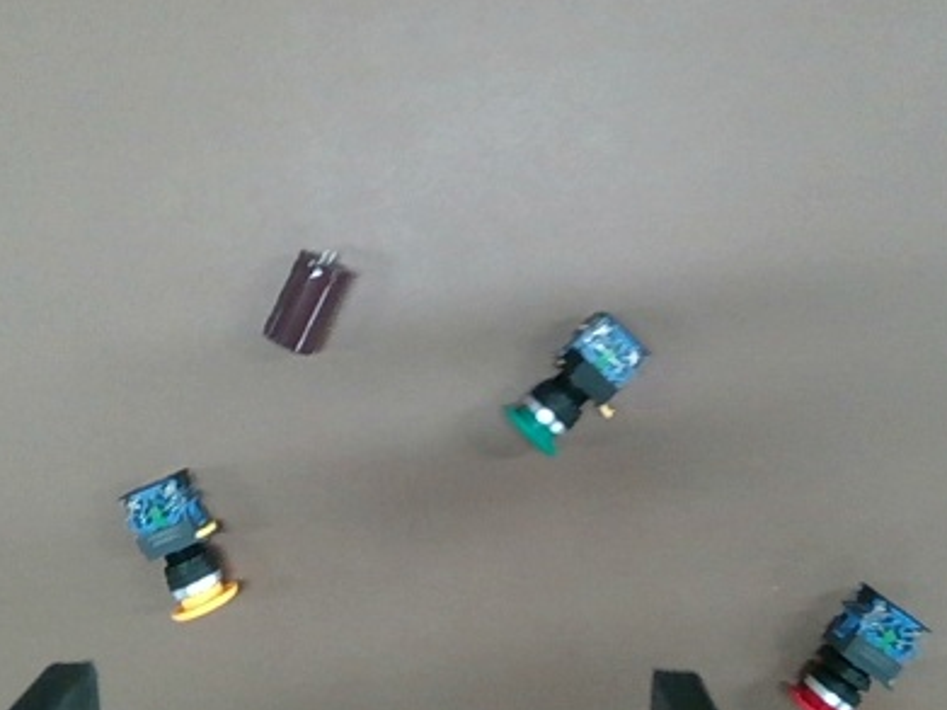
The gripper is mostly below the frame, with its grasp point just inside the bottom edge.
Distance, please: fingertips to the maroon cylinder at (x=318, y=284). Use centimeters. 35.2
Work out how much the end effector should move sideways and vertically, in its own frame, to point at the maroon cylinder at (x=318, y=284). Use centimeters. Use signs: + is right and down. (-5.3, -5.4)
